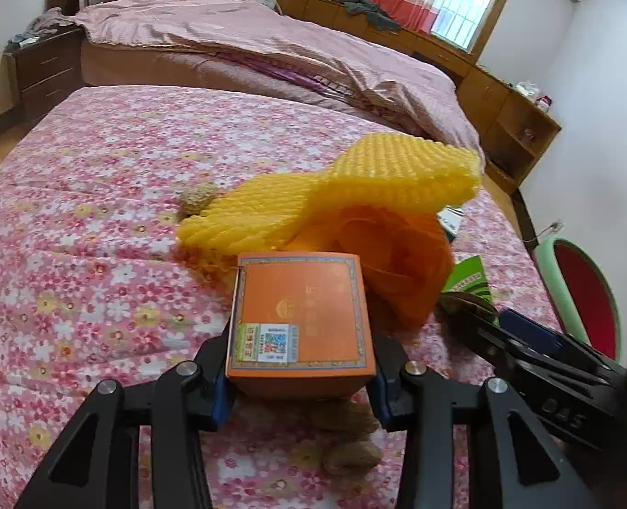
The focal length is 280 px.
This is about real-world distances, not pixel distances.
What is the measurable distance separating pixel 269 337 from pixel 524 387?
10.4 centimetres

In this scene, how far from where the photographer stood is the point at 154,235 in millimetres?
141

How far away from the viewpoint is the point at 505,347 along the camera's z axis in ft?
0.367

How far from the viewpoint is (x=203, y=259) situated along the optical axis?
14.1 centimetres

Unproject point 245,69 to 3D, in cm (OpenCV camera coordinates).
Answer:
(-19.9, -55.0, 69.2)

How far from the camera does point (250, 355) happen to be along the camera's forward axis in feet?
0.260

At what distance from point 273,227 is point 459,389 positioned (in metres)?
0.102

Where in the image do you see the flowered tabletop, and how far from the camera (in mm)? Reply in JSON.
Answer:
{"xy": [78, 269], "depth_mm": 111}

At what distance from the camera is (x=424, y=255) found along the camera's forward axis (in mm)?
118

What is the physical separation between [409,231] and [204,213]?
107 millimetres

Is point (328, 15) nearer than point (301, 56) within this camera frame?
No

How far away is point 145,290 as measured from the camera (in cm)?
12.0

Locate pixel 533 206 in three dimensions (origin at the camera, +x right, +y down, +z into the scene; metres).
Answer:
(1.613, -0.329, 1.578)

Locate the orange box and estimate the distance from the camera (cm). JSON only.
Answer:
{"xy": [299, 316], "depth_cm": 8.7}

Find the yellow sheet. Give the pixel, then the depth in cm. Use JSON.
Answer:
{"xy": [355, 187], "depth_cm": 11.5}

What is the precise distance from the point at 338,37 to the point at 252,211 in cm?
180.9

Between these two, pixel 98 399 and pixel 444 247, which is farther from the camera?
pixel 444 247

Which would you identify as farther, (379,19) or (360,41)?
(379,19)

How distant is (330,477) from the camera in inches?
3.65

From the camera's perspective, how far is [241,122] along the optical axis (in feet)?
0.802
